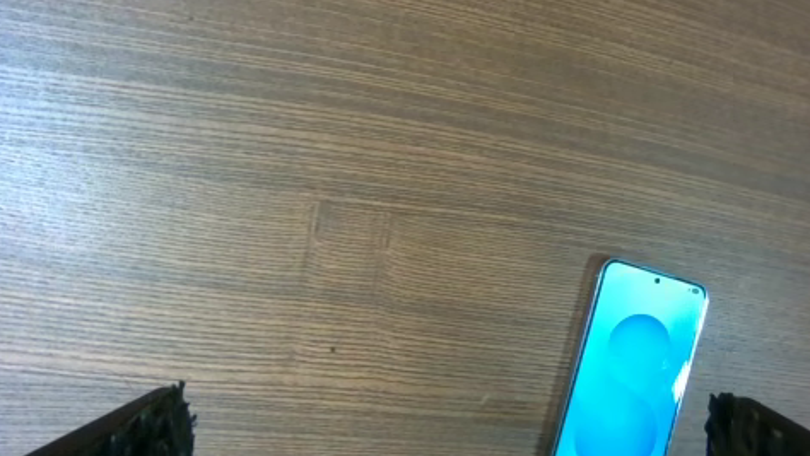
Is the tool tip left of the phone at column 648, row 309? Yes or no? Yes.
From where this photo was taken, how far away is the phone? About 316 millimeters from the camera.
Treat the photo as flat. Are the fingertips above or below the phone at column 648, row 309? In the photo, the fingertips are below the phone at column 648, row 309.
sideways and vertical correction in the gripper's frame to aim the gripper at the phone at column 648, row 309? Move the gripper 107 millimeters to the right and 109 millimeters down.
